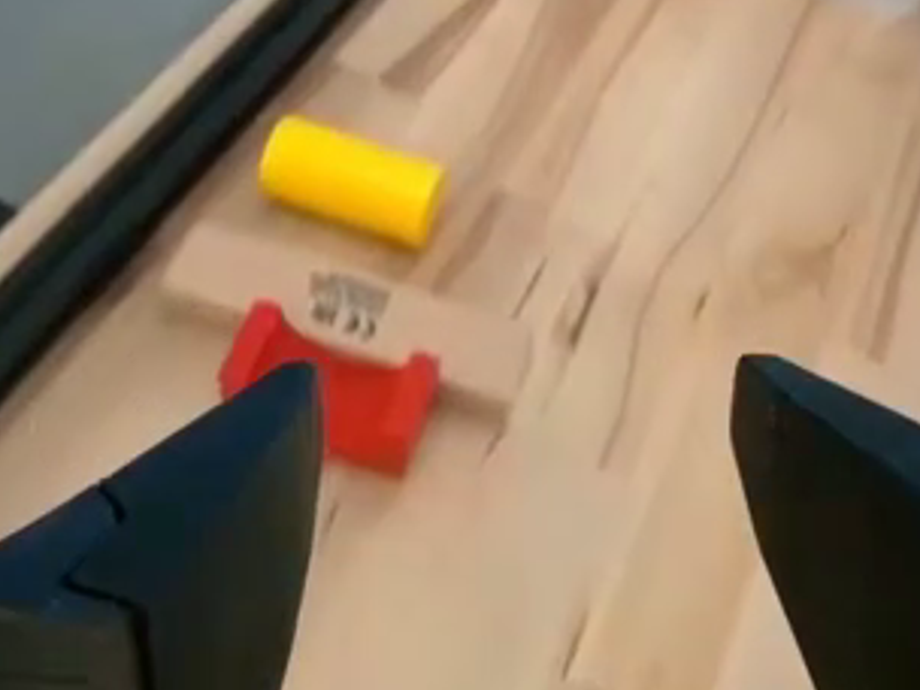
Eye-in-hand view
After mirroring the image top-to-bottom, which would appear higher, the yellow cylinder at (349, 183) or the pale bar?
The pale bar
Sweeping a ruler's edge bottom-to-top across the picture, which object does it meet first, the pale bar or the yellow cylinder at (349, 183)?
The pale bar
